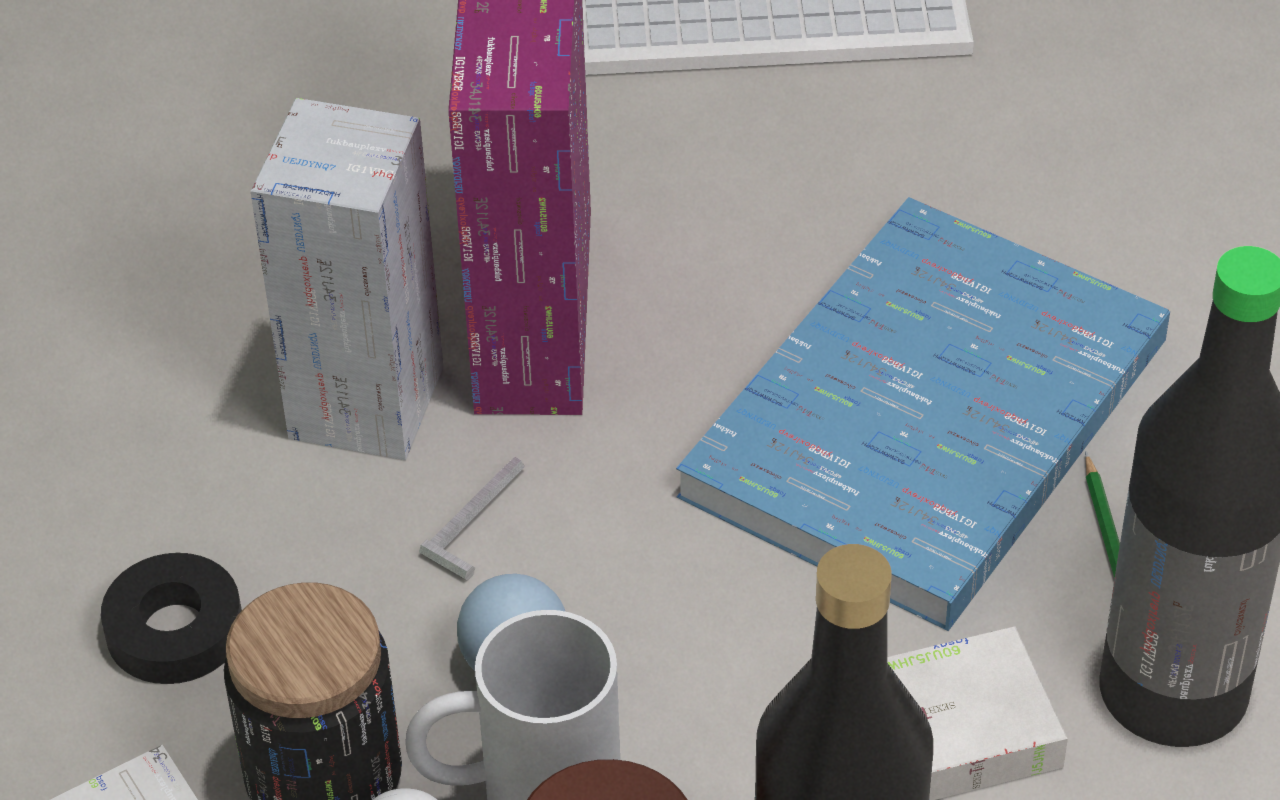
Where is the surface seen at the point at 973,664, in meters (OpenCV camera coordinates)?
(0.167, 0.133, 1.541)

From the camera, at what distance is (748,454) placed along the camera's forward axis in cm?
164.0

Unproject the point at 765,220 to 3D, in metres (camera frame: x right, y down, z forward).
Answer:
(0.073, -0.105, 1.793)

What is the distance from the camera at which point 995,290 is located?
1.718 meters

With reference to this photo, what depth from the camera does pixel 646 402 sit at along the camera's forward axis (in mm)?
1699

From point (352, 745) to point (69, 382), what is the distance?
0.359 meters

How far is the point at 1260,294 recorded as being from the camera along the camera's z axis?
1.329m

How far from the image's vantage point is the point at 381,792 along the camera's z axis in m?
1.505

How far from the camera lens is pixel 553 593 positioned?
1.553m

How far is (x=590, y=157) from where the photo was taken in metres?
1.832

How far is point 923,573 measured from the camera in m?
1.583

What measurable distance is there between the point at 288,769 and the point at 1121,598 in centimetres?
41.0

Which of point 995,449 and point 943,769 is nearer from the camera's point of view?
point 943,769

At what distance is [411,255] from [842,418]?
9.79 inches

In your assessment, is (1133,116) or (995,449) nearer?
(995,449)

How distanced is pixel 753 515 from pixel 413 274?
220 millimetres

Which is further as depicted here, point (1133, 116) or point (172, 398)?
point (1133, 116)
